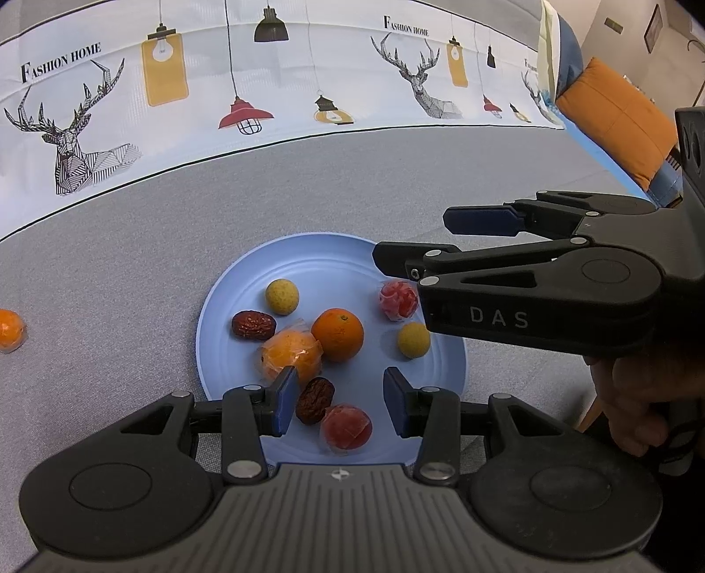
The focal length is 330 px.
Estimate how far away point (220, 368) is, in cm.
21.5
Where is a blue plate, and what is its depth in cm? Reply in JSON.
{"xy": [334, 271], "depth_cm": 28.5}
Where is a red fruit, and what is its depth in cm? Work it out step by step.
Pixel: (346, 426)
Edge pixels: (320, 427), (372, 427)
Span in the image = 372 − 320 = 52 px
True span ≈ 3.2 cm
Depth = focal length × true span / span in the image = 330 × 3.2 / 52 = 20.3 cm
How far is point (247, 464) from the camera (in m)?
0.062
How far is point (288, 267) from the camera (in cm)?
27.4
